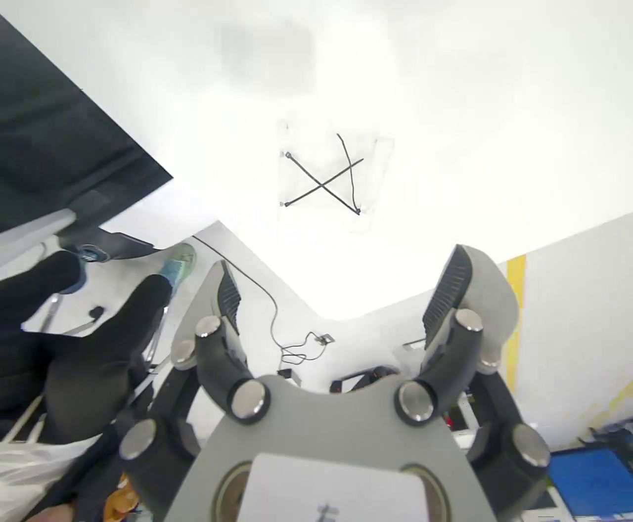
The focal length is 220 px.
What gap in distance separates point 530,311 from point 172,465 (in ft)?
7.003

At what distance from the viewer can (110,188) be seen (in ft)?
1.691

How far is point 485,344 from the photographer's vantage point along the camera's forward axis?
71 millimetres

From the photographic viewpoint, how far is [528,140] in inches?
8.75

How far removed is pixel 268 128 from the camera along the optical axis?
203 millimetres

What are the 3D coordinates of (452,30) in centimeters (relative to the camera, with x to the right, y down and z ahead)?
(9.0, -16.5, 17.0)

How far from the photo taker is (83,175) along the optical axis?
19.06 inches

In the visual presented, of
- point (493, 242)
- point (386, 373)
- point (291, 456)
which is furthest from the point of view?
point (386, 373)

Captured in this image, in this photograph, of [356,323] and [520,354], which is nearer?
[356,323]

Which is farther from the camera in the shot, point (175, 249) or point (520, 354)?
point (520, 354)

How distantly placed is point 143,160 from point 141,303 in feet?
1.780

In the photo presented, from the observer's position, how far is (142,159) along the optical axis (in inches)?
19.96

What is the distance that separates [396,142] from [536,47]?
125 millimetres

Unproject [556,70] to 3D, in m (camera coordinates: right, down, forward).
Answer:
(0.189, -0.149, 0.188)

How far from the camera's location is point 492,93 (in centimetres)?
19.6

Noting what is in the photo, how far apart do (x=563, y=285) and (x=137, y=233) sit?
220.3 cm

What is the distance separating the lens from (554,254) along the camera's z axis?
125.5 centimetres

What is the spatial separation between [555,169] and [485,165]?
8.1 centimetres

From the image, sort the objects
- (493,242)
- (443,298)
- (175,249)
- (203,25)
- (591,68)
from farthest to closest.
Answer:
(175,249)
(493,242)
(591,68)
(203,25)
(443,298)

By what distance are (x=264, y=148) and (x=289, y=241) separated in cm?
11.4

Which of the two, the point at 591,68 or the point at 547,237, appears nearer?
the point at 591,68

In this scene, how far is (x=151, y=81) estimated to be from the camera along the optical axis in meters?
0.179

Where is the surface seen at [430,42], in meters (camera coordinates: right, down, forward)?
(0.075, -0.159, 0.173)
